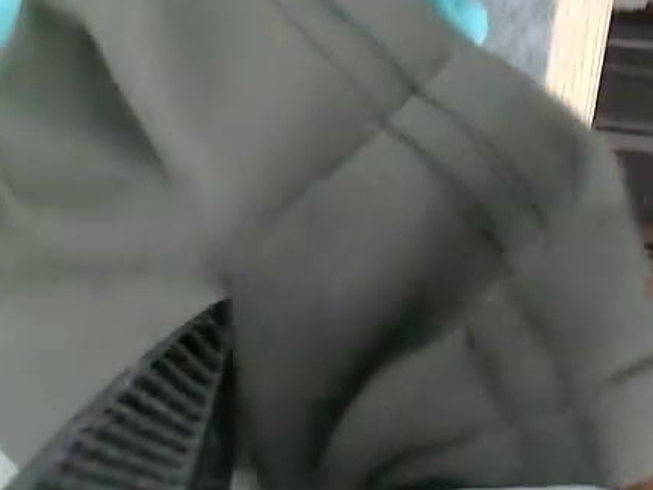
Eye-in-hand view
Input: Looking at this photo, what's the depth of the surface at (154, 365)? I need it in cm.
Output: 10.4 cm
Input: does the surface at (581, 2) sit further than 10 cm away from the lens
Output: yes
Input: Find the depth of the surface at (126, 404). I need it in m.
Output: 0.096 m
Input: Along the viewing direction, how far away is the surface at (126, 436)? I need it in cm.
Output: 9.2 cm
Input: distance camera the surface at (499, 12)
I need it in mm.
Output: 185 mm
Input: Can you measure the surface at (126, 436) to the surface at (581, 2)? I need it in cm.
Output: 16.4 cm
